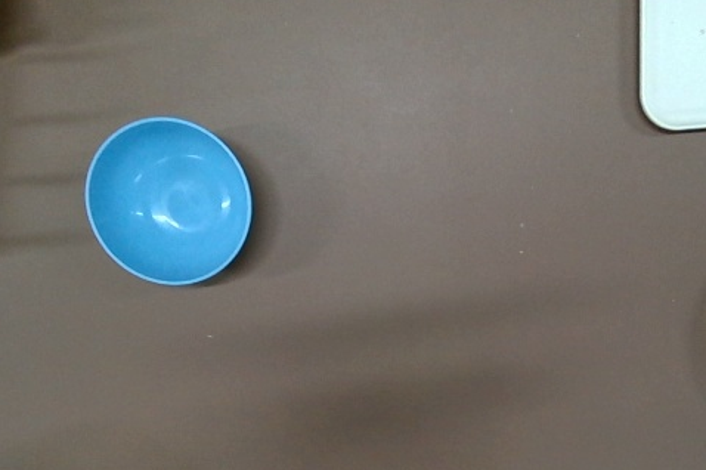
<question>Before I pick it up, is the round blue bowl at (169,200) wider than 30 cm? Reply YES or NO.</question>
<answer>NO.</answer>
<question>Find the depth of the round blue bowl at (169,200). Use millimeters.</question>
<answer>Approximately 506 mm.</answer>
